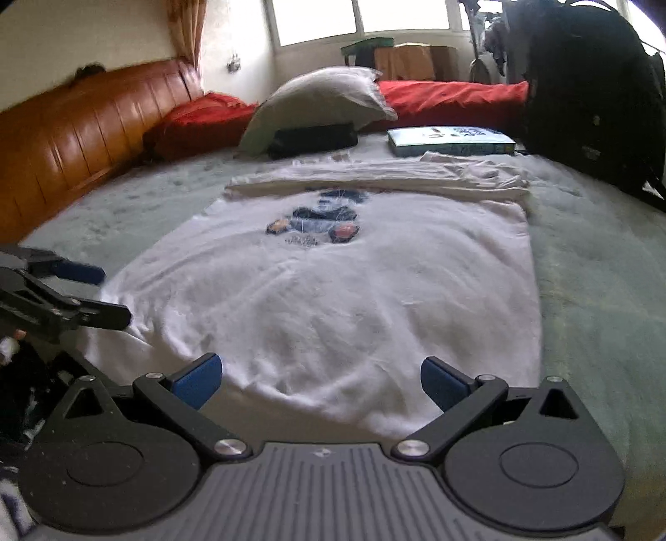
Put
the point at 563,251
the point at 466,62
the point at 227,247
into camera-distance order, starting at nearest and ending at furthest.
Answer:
the point at 563,251, the point at 227,247, the point at 466,62

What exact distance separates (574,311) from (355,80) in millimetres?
853

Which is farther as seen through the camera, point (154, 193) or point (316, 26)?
point (316, 26)

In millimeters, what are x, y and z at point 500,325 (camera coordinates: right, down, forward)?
(118, 26, 180)

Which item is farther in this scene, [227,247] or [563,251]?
[227,247]

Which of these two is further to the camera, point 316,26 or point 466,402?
point 316,26

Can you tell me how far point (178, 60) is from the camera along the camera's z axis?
1.31 meters

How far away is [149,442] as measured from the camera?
52mm

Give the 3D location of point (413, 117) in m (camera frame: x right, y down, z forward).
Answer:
(0.250, -0.464, 0.741)

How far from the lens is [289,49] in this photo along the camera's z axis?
215.1cm

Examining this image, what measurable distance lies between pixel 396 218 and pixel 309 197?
0.13 metres

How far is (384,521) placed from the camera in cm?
3.8

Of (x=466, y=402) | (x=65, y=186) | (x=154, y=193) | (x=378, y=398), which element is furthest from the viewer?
(x=65, y=186)

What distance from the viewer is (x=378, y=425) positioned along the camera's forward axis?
5.77 inches

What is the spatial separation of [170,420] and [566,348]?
220mm

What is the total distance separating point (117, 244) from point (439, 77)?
6.290 feet

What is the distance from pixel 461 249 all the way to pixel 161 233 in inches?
15.31

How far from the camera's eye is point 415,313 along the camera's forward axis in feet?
0.66

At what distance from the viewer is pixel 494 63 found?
4.368ft

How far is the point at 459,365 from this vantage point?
16.7 centimetres

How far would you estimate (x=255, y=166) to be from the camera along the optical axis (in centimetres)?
65.3

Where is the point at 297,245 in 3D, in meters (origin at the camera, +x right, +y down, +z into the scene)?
(-0.025, -0.040, 0.301)

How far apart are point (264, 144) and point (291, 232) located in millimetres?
566
